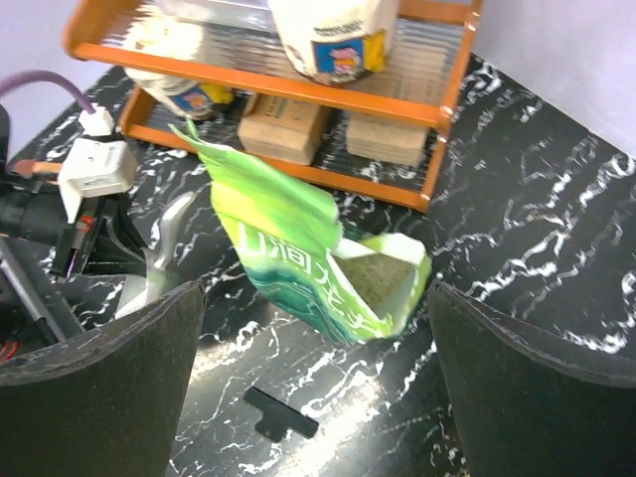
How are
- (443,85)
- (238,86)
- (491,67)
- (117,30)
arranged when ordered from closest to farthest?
1. (238,86)
2. (443,85)
3. (117,30)
4. (491,67)

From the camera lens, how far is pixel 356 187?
526 mm

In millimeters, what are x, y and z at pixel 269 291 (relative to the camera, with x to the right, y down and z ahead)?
(-56, 53, 422)

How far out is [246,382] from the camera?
0.510m

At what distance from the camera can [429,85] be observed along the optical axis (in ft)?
1.594

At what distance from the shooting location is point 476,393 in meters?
0.103

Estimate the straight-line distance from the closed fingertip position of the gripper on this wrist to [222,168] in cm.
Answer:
18.5

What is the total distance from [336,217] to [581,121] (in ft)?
1.484

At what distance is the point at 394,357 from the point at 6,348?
57.0 cm

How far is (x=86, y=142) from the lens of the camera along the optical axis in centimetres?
31.9

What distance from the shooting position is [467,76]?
0.566m

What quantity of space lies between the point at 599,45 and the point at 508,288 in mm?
288

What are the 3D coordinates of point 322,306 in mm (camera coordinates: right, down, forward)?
(1, 63, 386)

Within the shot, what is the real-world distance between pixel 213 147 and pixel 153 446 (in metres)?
0.188

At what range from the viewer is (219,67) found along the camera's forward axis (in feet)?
1.491

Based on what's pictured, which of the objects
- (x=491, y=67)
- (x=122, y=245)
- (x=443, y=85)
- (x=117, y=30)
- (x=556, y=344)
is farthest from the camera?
(x=491, y=67)

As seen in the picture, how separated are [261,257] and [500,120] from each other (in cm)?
39.5

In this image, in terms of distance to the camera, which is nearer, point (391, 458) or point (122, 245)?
point (122, 245)

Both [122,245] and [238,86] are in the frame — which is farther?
[238,86]

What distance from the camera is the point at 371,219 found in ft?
1.762

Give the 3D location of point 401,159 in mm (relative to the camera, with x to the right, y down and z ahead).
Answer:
(106, -110, 515)

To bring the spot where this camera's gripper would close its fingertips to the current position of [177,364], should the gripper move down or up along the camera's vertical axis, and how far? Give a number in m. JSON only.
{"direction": "down", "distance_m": 0.018}

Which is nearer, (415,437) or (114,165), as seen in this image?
(114,165)

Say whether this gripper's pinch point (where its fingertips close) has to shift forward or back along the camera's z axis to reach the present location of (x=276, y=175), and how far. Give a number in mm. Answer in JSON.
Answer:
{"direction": "forward", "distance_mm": 93}

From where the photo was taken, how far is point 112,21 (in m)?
0.523

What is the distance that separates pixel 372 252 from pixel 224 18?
36.1 cm

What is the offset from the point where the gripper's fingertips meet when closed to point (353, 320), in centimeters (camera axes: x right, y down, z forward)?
(2.8, 4.5, 17.5)
